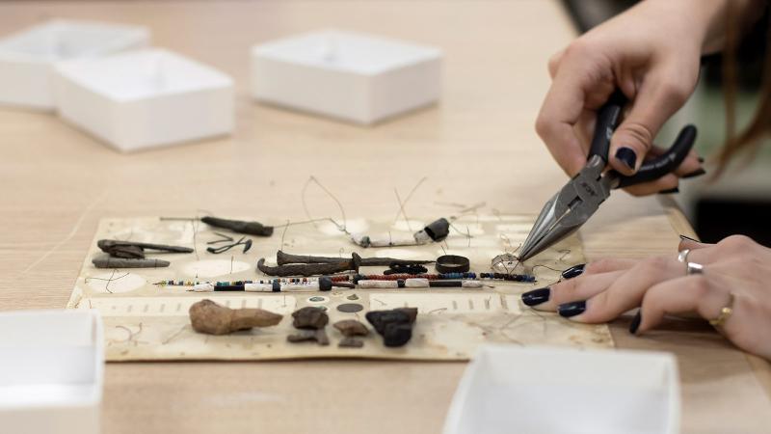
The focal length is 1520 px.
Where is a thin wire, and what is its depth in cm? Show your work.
Location: (331, 196)
Edge pixels: (305, 184), (347, 232)
Size in the image = √((347 − 305)² + (232 − 184)²) = 64 px
Real size ≈ 3.5 cm
Depth = focal length × real size ÷ size in the image = 1520 × 3.5 ÷ 64 = 83.1 cm
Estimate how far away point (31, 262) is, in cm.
78.4
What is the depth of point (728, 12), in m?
0.893
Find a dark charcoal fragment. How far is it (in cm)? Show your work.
Location: (393, 324)
Edge pixels: (367, 320), (412, 326)
Size in the image = √((412 − 367)² + (326 − 320)²) = 45 px
Real size ≈ 2.0 cm
Depth = focal length × real size ÷ size in the image = 1520 × 2.0 ÷ 45 = 67.6 cm
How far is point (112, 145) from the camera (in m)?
0.949
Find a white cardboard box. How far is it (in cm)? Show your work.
Location: (346, 74)
Edge pixels: (252, 70), (440, 78)
Size in the image = √((440 − 252)² + (78 − 70)²) = 188 px
Real size ≈ 12.6 cm
Depth = focal length × real size ÷ size in the image = 1520 × 12.6 ÷ 188 = 101.9 cm
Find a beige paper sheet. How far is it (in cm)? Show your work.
Location: (438, 315)
Edge pixels: (71, 296), (607, 331)
Size in the image = √((607 − 71)² + (331 − 296)²) = 537 px
Real size ≈ 25.8 cm
Depth = focal length × real size ÷ size in the image = 1520 × 25.8 ÷ 537 = 73.0 cm
